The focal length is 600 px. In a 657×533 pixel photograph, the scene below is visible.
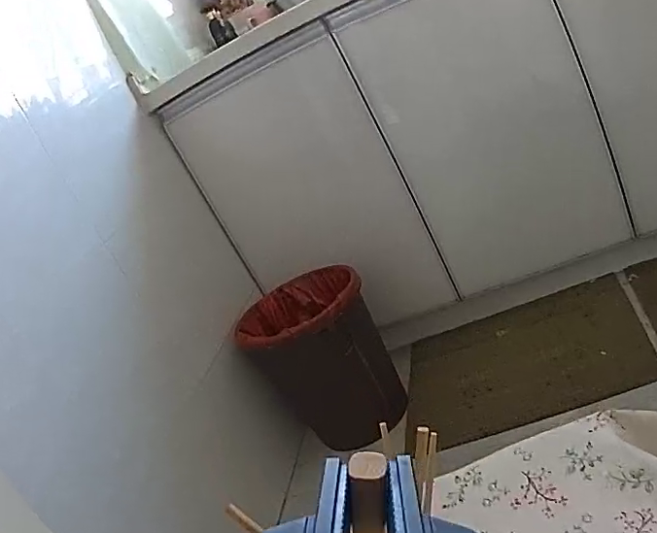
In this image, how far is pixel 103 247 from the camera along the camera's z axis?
0.91 metres

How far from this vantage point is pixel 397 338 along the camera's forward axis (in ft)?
4.41

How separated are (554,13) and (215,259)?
2.643 ft

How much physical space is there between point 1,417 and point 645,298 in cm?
111.8

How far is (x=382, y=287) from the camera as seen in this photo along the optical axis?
1.27m

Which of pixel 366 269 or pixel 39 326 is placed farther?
pixel 366 269

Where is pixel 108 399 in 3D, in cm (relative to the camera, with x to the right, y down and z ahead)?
(-31.6, 18.2, 79.9)

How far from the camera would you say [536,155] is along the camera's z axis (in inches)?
42.60

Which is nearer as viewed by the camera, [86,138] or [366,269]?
[86,138]

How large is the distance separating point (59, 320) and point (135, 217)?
289mm

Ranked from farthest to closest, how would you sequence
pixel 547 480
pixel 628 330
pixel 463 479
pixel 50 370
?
1. pixel 628 330
2. pixel 50 370
3. pixel 463 479
4. pixel 547 480

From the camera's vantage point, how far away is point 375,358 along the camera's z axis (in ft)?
3.63

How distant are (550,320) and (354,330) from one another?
16.62 inches

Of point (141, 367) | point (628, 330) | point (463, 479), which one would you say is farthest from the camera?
point (628, 330)

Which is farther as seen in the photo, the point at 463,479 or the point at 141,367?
the point at 141,367

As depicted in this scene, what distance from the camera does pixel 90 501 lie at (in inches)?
27.25

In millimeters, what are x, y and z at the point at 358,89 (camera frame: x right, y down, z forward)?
(52, -331, 1086)

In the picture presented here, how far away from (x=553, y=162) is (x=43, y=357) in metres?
0.94

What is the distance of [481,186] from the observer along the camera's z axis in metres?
1.13

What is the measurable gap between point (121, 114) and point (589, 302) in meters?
1.00

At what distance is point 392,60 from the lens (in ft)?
3.44

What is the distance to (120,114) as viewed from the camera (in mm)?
1068

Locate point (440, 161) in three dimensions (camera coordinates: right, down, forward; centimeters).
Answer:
(21.1, -20.3, 112.1)
